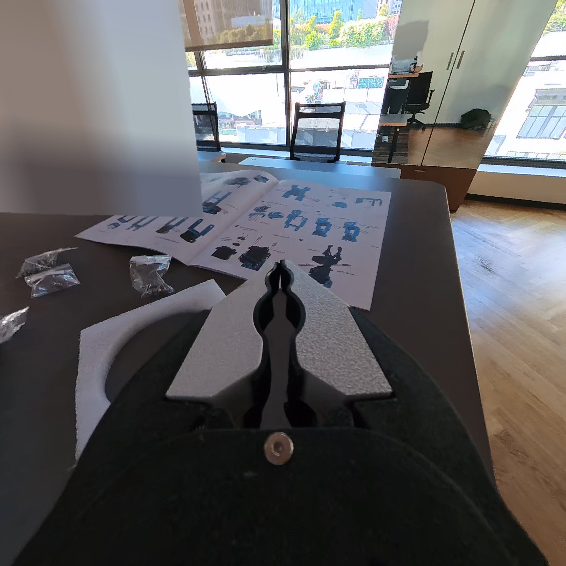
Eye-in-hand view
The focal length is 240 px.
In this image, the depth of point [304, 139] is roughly 2.2 m.
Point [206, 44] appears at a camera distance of 3.0 m.
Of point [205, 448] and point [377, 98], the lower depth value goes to point [205, 448].
